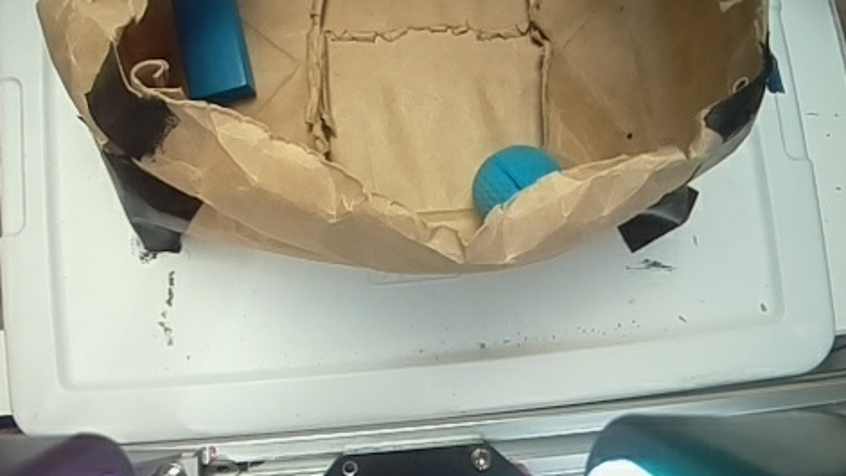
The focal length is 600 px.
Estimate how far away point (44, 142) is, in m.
0.298
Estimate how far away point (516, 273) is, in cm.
28.5
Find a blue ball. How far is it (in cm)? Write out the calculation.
Position in the image: (512, 167)
Edges: (472, 196), (543, 151)
Size in the image = √((543 - 472)² + (196 - 151)²) = 84 px
Actual size ≈ 3.7 cm
Distance = focal length × actual size / size in the image = 600 × 3.7 / 84 = 26.4 cm
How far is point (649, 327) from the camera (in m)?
0.281
